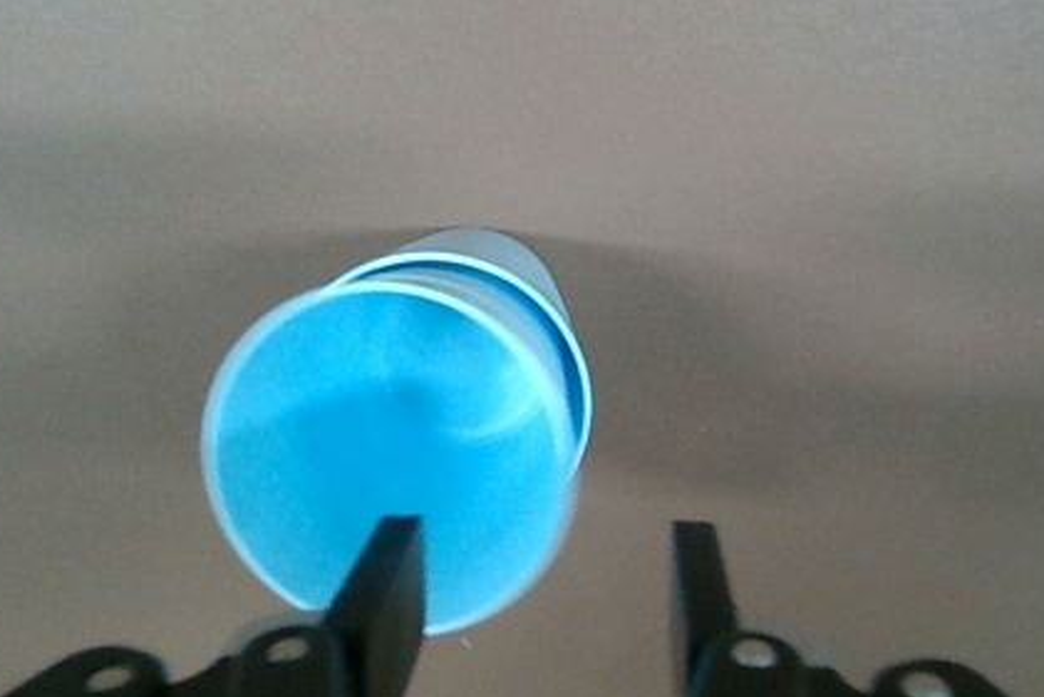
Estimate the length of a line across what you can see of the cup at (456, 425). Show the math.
Actual span ≈ 10.0 cm
Edges: (226, 537), (585, 363)
Apparent span = √((585 − 226)² + (537 − 363)²) = 399 px
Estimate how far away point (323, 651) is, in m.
0.12
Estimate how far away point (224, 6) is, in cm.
29.0
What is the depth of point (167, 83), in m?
0.29
